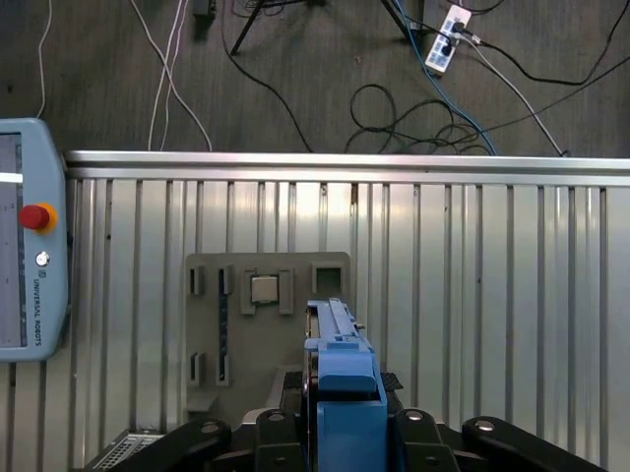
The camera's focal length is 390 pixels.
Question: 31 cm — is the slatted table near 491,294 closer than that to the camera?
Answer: No

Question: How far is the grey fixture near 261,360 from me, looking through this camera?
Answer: 48.8 cm

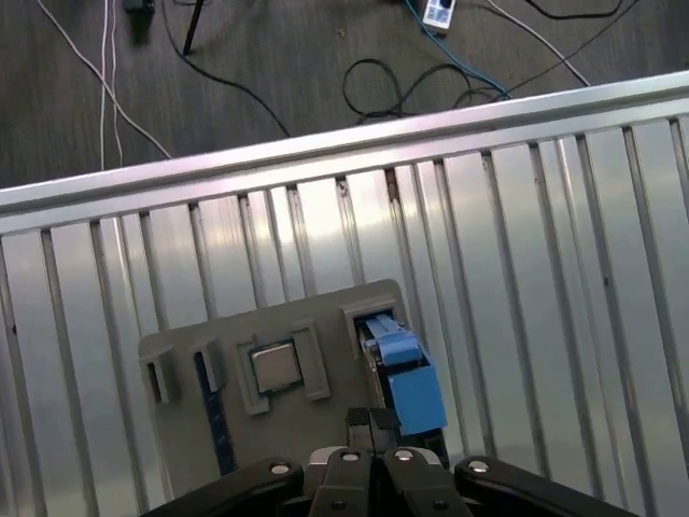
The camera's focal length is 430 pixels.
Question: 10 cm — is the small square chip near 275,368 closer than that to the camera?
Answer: No

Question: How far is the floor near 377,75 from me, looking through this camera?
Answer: 119.1 cm

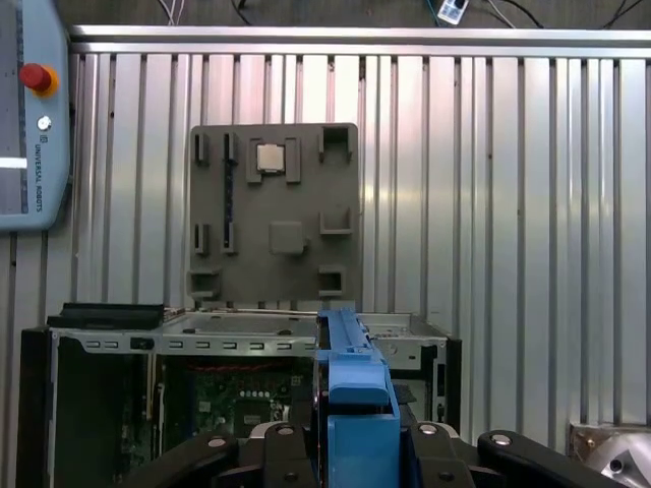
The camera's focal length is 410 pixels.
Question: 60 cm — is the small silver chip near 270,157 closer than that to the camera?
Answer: Yes

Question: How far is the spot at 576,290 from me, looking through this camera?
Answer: 49.6 cm

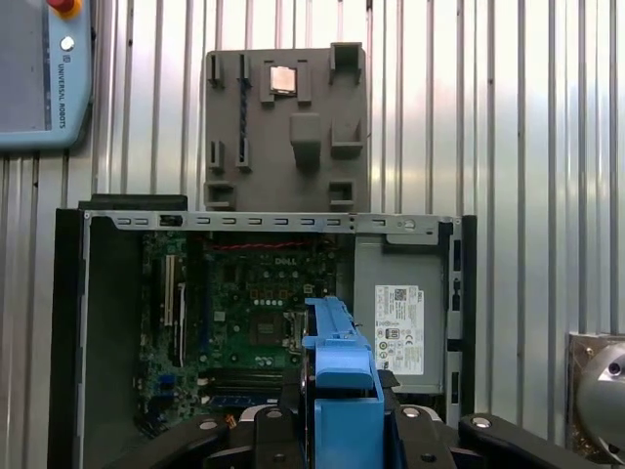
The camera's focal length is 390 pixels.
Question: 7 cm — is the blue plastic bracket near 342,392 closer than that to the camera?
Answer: No

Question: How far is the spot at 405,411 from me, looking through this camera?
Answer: 11.3 cm

